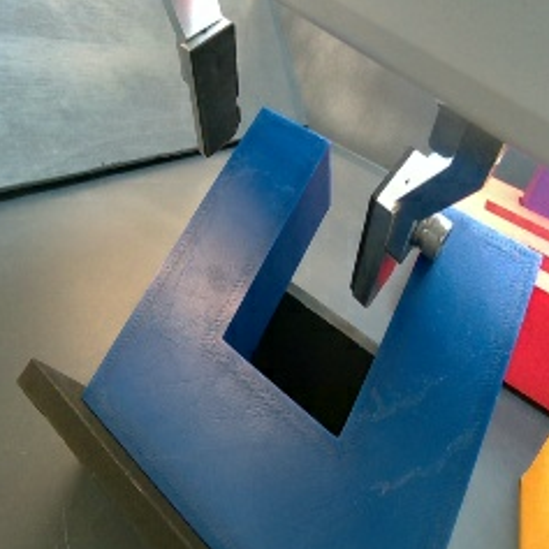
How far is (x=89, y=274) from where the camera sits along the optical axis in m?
0.20

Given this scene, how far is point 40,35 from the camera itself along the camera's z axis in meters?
0.26

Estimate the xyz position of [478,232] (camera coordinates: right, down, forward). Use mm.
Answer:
(64, -10, 114)

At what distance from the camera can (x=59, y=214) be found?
0.753ft

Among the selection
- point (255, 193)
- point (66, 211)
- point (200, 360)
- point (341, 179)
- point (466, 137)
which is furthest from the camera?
point (341, 179)

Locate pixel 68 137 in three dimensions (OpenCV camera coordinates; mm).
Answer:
(-151, -75, 259)

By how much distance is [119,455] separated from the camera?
0.09m

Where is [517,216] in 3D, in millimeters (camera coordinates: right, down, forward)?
(211, -38, 315)

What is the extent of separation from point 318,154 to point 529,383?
0.619 feet

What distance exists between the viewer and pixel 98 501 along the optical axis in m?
0.12

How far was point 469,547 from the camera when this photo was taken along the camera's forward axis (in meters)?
0.15

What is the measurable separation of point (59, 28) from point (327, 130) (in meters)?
0.38

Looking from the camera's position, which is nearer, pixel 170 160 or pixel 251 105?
pixel 170 160

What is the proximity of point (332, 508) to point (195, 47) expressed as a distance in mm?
125

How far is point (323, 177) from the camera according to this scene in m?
0.13

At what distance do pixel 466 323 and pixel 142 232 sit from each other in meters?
0.20

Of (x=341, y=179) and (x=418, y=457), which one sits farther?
(x=341, y=179)

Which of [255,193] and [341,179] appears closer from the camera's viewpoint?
[255,193]

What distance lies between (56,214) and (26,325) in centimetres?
8.5

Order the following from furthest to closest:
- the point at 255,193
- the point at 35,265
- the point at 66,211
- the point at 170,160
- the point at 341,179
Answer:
the point at 341,179 → the point at 170,160 → the point at 66,211 → the point at 35,265 → the point at 255,193

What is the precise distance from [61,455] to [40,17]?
0.26 meters

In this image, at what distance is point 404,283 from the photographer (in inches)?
11.51

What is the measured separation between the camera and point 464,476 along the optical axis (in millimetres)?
87
